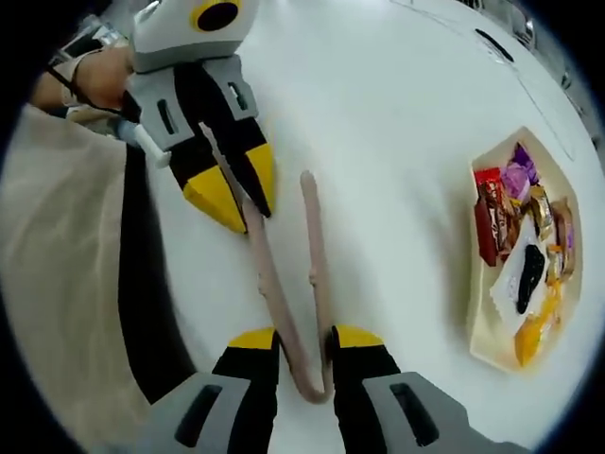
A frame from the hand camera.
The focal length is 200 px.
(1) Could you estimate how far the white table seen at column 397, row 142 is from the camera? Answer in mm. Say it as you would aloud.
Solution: one hundred thirty-two millimetres
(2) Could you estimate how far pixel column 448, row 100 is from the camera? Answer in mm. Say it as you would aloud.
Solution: one hundred twenty-four millimetres
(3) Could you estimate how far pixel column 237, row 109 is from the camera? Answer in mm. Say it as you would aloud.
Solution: one hundred ten millimetres
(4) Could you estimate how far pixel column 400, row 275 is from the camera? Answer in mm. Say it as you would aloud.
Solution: one hundred twenty millimetres
